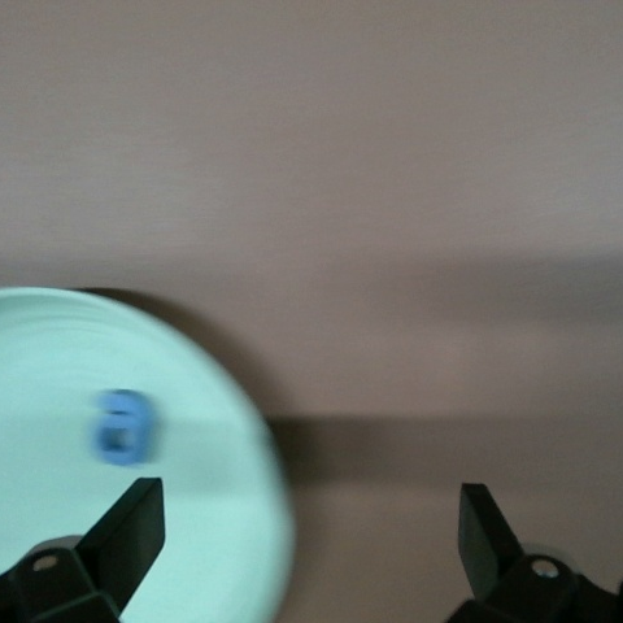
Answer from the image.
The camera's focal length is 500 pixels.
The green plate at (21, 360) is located 155 mm from the end effector's fingertips.
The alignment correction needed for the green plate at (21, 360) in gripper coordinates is 136 mm to the left and 37 mm up.
